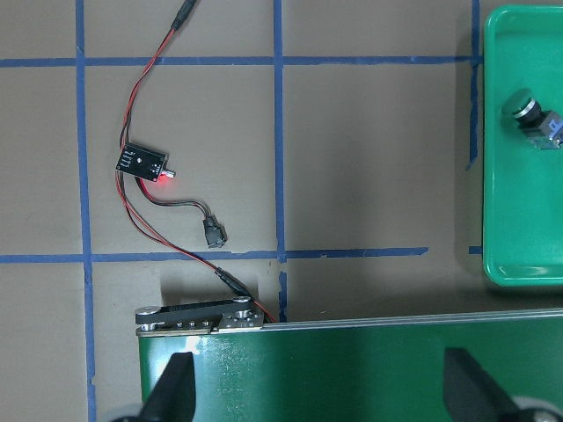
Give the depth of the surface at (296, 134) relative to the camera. about 50.3 centimetres
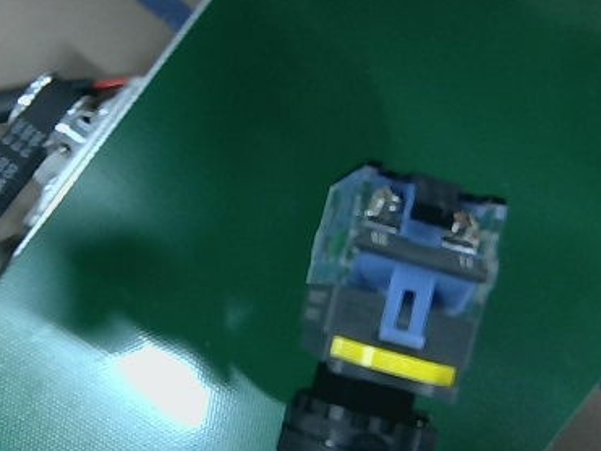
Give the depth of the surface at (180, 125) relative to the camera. about 19.1 centimetres
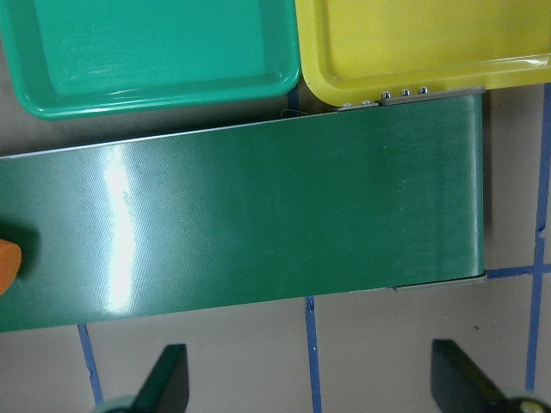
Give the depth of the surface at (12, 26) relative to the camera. about 33.6 centimetres
